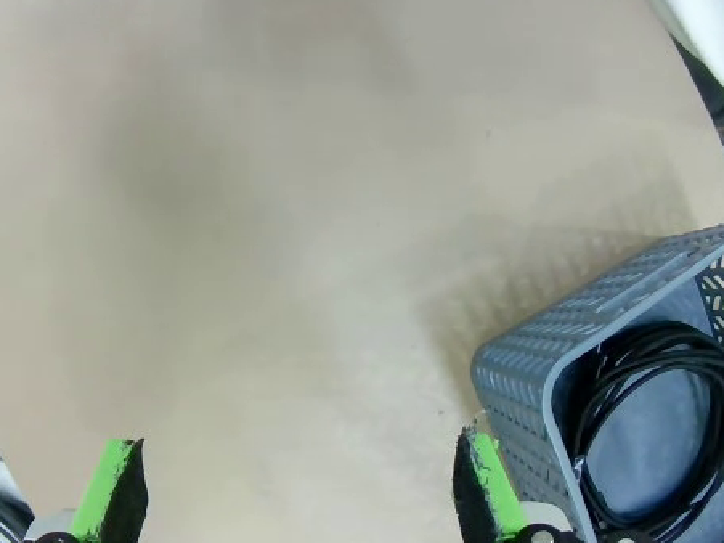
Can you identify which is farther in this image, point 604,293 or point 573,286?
point 573,286

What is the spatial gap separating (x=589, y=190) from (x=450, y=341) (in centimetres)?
14.9

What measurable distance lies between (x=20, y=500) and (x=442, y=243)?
436 millimetres

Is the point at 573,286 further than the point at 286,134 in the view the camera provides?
Yes

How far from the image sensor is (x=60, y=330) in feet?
1.084

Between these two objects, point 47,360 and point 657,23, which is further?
point 657,23

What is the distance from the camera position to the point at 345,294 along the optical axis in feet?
1.185

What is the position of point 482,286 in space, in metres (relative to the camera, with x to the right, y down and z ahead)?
(0.079, 0.010, 0.376)

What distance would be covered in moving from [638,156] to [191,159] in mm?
320

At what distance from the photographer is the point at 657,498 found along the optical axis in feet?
1.299

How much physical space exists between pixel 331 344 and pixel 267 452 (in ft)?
0.263

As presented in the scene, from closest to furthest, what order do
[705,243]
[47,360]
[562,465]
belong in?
1. [562,465]
2. [705,243]
3. [47,360]

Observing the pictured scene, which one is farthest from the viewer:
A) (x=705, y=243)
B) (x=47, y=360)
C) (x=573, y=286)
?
(x=573, y=286)

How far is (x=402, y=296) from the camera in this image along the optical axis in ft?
1.205

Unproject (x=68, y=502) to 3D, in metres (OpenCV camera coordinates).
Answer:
(-0.192, 0.153, 0.328)

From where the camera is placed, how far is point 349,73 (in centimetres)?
36.4

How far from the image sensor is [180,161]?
0.345 metres

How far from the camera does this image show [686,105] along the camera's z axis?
41.0cm

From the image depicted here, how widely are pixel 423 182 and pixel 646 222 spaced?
0.583 feet

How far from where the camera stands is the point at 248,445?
34.9 cm

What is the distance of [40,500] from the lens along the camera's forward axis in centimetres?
32.5

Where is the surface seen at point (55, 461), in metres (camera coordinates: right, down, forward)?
(-0.199, 0.125, 0.327)

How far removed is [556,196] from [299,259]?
0.182 meters
